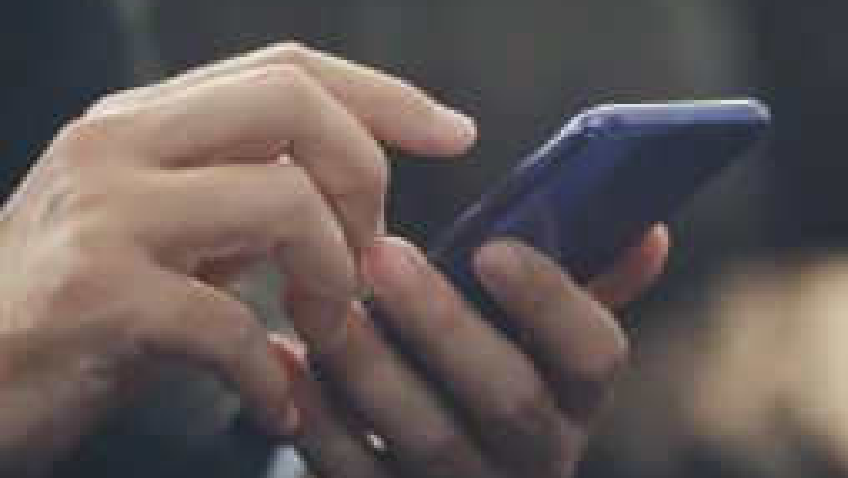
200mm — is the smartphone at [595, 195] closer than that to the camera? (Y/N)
N
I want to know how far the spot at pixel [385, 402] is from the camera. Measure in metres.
0.613m
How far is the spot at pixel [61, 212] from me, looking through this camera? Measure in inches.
21.9in
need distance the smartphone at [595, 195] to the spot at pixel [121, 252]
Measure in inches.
4.4in
